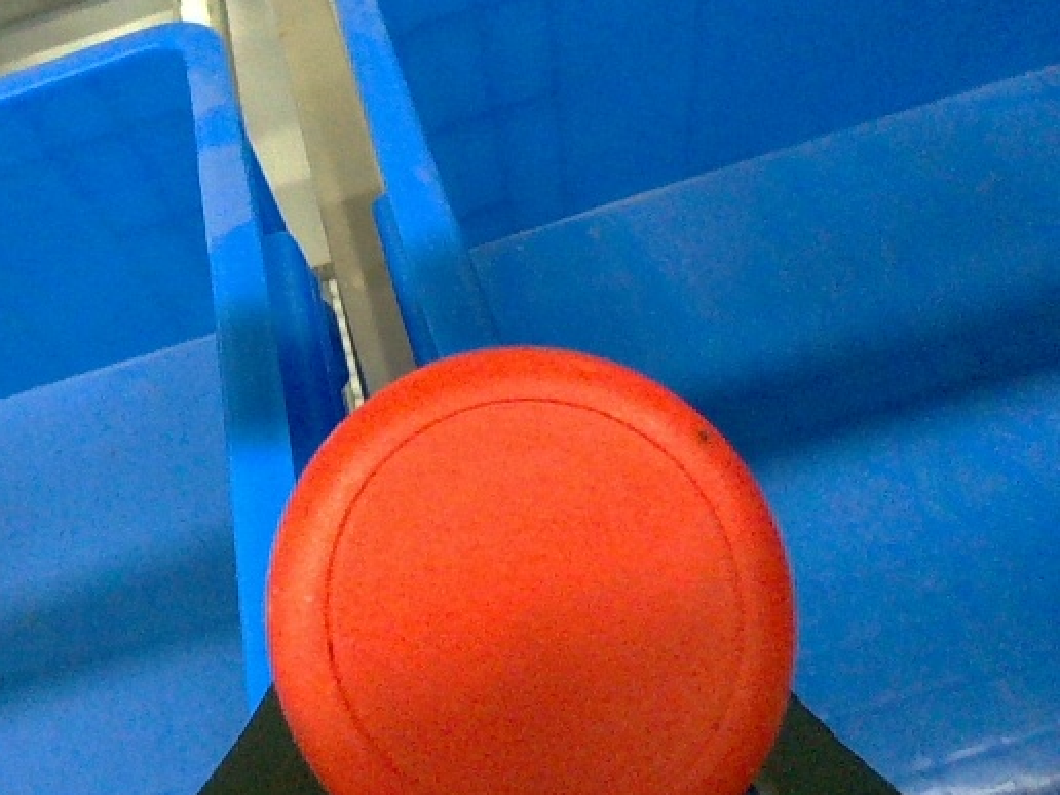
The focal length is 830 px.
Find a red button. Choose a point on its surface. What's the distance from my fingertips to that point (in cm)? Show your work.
Where the fingertips would meet: at (491, 566), depth ≈ 10.0 cm
Red button: at (531, 600), depth ≈ 5.9 cm
Ahead = object depth − fingertip depth = 5.9 − 10.0 = -4.1 cm
Right of the fingertips ≈ -0.1 cm
Down from the fingertips ≈ -0.7 cm
Distance = √(ahead² + right² + down²) = √((-4.1)² + (-0.1)² + (-0.7)²) = 4.2 cm
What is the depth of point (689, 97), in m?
0.375
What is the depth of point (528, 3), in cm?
31.7
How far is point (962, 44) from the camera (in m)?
0.390
